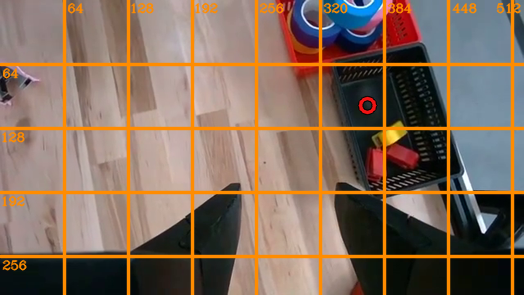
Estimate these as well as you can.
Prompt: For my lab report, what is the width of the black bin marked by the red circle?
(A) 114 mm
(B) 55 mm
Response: A

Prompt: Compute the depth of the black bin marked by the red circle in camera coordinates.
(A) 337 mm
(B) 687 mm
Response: A

